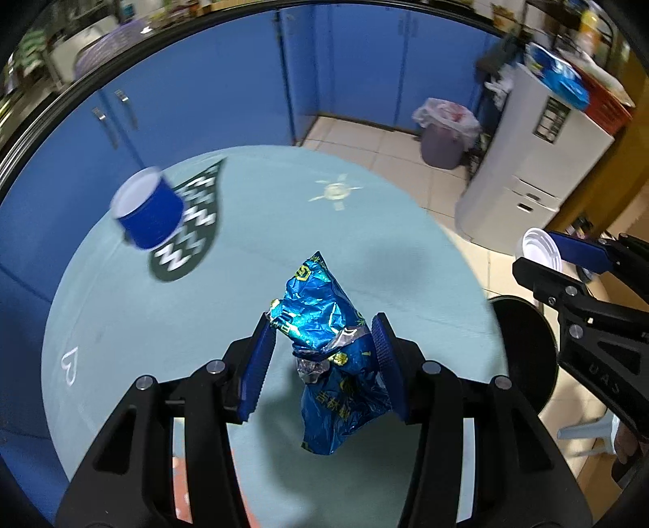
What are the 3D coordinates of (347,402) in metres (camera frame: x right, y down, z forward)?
(0.010, 0.062, 0.096)

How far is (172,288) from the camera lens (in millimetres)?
200

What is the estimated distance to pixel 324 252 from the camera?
20.9 centimetres

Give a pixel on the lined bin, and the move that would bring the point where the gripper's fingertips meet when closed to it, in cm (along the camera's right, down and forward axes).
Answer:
(443, 137), offset (56.1, -60.5, 83.1)

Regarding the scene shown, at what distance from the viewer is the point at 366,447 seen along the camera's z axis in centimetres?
13.3

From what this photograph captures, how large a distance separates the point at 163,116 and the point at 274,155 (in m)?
0.42

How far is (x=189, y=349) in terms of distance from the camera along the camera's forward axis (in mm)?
173

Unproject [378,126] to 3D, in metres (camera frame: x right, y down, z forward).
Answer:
(0.327, -0.790, 1.303)

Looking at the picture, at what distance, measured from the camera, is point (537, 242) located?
0.394ft

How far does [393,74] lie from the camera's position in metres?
0.97

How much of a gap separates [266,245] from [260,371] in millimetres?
141

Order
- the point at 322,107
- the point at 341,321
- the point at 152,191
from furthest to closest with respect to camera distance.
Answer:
the point at 322,107, the point at 152,191, the point at 341,321

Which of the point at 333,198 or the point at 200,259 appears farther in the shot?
the point at 333,198

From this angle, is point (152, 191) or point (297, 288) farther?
point (152, 191)

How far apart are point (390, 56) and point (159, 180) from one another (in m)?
1.24

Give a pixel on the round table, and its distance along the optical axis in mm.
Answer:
(133,325), 183 mm

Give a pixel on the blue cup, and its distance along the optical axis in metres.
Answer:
[147,207], 0.193 metres

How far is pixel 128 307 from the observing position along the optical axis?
0.628ft

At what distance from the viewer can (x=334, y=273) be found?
19.9cm

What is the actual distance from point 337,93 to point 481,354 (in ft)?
4.75
